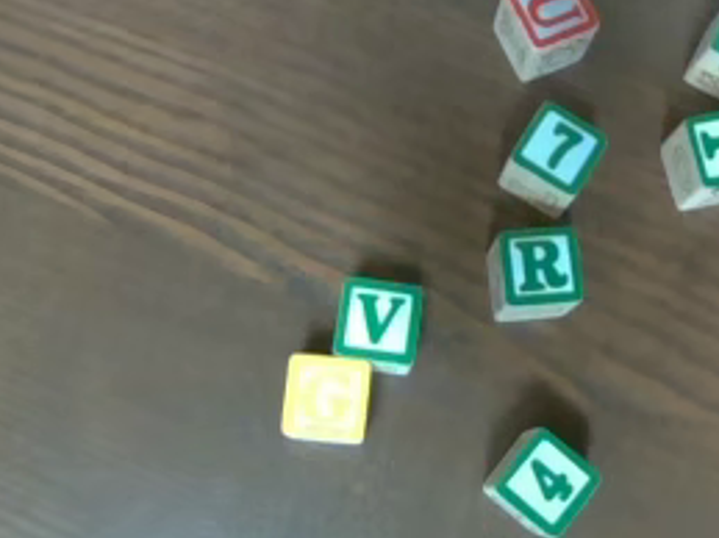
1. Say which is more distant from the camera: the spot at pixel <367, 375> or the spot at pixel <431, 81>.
The spot at pixel <431, 81>
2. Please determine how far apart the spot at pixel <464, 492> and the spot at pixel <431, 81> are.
17.3 centimeters
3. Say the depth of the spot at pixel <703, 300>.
37.0 centimeters
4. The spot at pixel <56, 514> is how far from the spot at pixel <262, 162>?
16.3 centimeters
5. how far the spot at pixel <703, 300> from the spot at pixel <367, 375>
14.8 centimeters
